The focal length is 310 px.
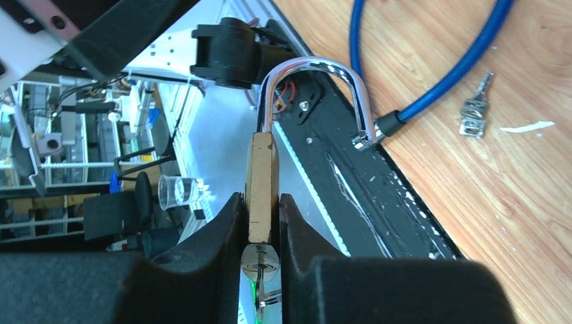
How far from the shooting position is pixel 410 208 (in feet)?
1.096

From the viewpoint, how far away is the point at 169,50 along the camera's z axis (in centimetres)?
41.6

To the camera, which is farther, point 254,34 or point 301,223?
point 254,34

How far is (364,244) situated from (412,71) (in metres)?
0.205

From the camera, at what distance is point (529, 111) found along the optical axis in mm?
249

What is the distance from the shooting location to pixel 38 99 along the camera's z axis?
12.486 feet

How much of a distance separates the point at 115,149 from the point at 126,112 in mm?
3223

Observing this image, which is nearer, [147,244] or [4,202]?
[147,244]

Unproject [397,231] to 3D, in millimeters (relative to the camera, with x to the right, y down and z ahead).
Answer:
(123, 77, 346)

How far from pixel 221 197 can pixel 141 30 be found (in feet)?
1.945

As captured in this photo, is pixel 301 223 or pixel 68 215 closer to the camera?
pixel 301 223

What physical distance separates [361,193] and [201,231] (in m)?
0.315

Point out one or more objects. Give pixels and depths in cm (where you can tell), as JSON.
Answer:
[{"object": "key", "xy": [262, 296]}, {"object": "brass padlock", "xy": [261, 177], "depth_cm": 12.6}]

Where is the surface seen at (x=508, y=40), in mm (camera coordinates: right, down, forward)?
(184, -100, 259)

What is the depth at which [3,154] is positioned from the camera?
3444 millimetres

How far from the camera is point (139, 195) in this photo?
129.31 inches

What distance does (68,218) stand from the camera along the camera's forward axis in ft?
14.300

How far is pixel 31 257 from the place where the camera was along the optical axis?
33 millimetres
